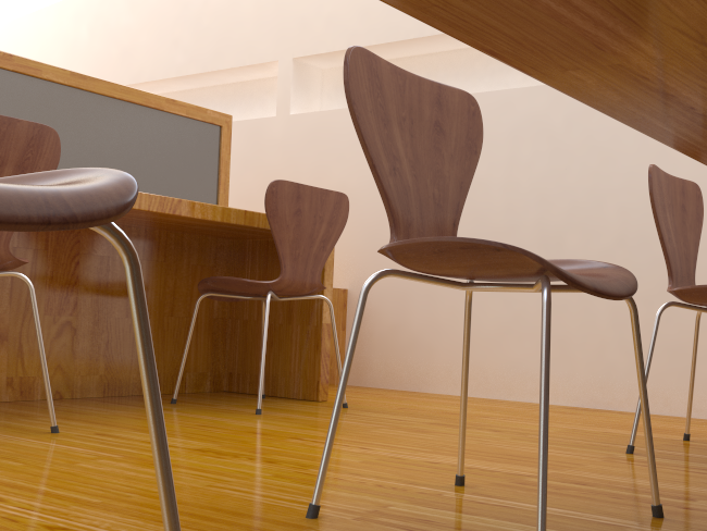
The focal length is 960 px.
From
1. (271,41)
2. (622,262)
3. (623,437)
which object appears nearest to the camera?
(623,437)

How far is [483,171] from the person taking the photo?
151 inches

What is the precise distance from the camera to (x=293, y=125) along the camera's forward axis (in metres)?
4.45

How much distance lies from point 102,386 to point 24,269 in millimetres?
467

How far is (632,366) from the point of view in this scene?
339 centimetres

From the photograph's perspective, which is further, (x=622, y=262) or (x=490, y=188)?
(x=490, y=188)

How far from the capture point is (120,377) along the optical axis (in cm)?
316

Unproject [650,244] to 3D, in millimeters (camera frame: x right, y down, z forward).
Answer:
(1050, -75, 3385)

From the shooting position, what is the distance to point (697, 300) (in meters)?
2.22

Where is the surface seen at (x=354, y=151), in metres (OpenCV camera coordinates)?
(0.00, -0.49, 4.23)

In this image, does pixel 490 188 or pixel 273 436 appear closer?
pixel 273 436

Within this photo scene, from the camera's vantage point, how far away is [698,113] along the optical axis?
46.9 inches

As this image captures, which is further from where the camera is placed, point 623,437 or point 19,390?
point 19,390

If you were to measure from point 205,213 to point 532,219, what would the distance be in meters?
1.39

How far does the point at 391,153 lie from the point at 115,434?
3.56 ft

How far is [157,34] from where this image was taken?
5.06m

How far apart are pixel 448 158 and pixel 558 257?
208 centimetres

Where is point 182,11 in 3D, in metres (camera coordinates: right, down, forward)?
(-0.86, -1.27, 4.95)

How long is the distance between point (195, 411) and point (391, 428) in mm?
595

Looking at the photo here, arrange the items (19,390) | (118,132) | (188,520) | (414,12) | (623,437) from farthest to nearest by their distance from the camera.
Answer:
(118,132), (19,390), (623,437), (188,520), (414,12)

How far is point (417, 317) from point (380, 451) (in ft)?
6.18

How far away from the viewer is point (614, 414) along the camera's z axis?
10.8 feet

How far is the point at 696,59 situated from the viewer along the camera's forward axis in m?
0.96
